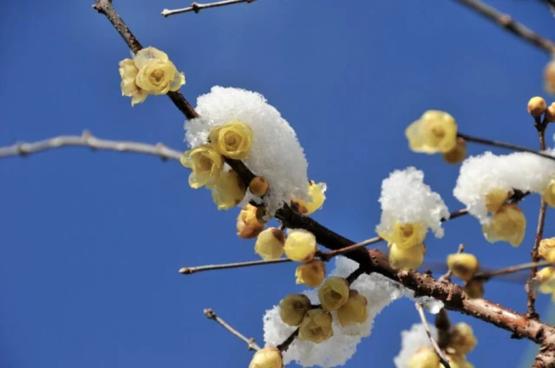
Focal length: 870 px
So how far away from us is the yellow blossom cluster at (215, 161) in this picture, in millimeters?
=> Roughly 364 mm.
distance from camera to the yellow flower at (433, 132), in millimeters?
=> I'd say 313 mm.
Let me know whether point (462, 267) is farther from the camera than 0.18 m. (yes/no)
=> yes
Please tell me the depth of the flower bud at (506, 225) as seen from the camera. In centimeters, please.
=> It's 34.5 cm away.
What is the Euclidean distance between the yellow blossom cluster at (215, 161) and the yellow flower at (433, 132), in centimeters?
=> Looks like 9.7 cm.
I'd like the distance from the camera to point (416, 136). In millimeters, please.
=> Looks like 314 mm.
